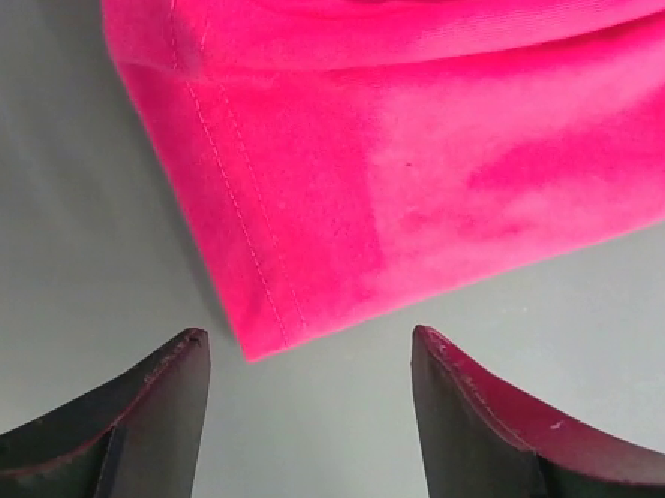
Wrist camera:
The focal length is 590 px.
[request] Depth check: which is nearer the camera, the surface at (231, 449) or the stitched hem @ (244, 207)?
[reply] the stitched hem @ (244, 207)
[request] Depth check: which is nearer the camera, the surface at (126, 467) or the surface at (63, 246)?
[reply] the surface at (126, 467)
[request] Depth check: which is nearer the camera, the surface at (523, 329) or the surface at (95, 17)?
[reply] the surface at (95, 17)
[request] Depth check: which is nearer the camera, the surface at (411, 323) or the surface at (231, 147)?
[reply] the surface at (231, 147)
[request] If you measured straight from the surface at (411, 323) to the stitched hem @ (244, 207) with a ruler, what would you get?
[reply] about 71 mm
